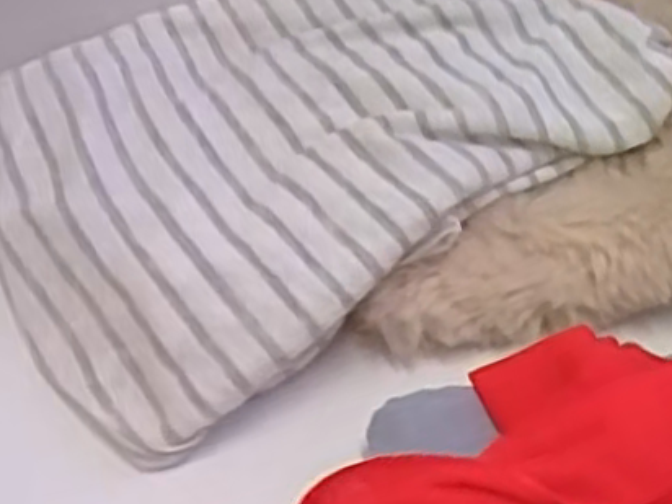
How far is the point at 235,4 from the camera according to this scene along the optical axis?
550 mm

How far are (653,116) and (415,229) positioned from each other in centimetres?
11.7

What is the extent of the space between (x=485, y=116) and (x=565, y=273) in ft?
0.25

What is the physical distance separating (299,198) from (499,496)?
168 millimetres

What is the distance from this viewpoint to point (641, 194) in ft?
1.38

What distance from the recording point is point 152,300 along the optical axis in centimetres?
39.8

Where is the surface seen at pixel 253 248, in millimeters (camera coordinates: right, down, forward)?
(-30, -2, 405)

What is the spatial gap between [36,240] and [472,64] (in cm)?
19.7

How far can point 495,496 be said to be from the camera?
0.29 metres

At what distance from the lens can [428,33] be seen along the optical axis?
47.7 cm

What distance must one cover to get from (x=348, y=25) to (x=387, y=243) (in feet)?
0.47

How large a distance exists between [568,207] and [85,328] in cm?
19.5

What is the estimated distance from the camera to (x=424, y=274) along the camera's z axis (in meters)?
0.41

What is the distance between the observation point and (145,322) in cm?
39.9

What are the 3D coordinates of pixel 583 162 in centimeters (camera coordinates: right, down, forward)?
(10.6, -3.8, 43.7)

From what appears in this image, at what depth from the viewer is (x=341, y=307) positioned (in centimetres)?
38.9

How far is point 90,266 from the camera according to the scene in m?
0.42

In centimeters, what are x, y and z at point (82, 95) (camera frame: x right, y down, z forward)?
(-11.4, -7.2, 49.4)
